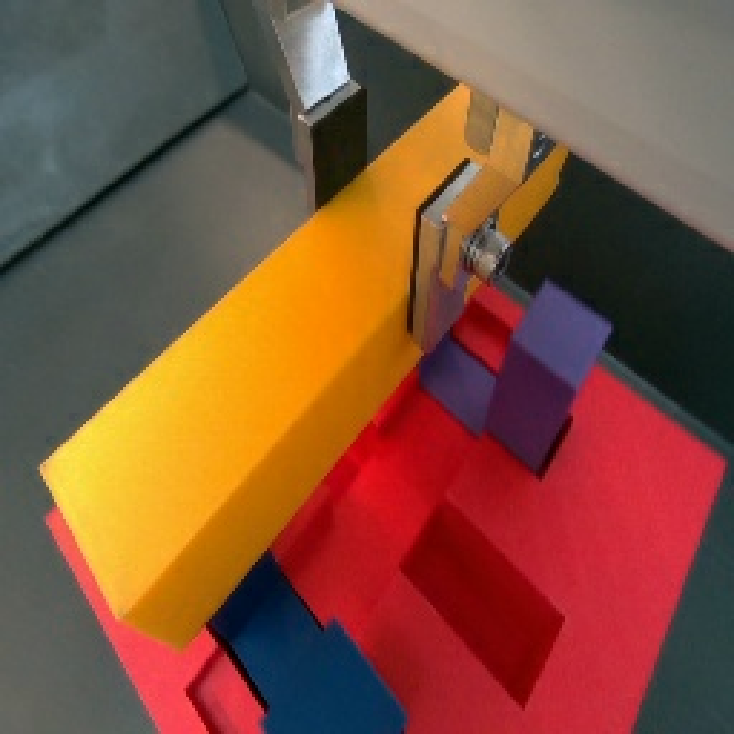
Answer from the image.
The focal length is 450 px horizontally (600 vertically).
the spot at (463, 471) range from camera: 0.21 m
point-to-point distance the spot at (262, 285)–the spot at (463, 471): 0.13 m
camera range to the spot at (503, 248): 0.10 m
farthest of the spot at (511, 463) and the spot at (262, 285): the spot at (511, 463)
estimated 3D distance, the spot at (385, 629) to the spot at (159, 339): 0.23 m
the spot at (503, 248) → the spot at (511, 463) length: 0.13 m
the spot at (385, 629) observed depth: 0.18 m
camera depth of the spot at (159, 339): 0.32 m
